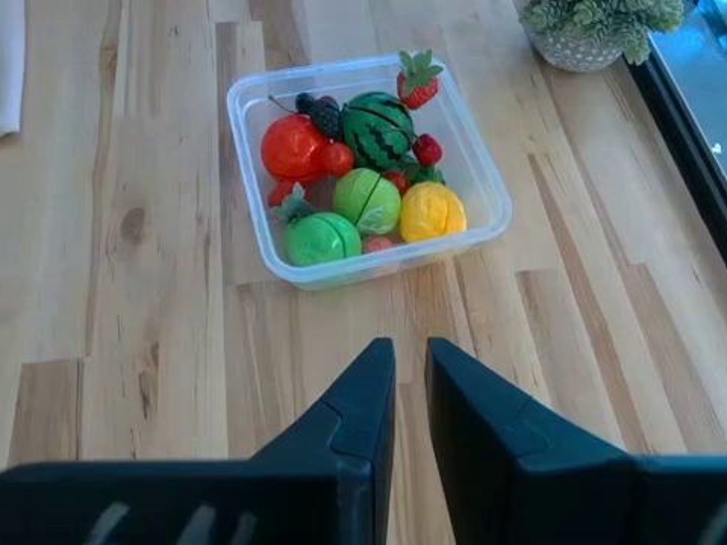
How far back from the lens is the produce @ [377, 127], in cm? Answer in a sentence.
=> The camera is separated from the produce @ [377, 127] by 37.8 centimetres.
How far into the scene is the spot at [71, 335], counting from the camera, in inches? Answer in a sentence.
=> The spot at [71, 335] has a depth from the camera of 13.8 inches.
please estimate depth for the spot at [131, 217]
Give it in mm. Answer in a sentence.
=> The camera is separated from the spot at [131, 217] by 399 millimetres.
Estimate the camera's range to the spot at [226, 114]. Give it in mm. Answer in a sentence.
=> The spot at [226, 114] is at a depth of 458 millimetres.
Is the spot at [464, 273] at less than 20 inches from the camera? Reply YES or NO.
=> YES
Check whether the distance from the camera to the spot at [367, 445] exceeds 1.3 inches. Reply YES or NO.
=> YES
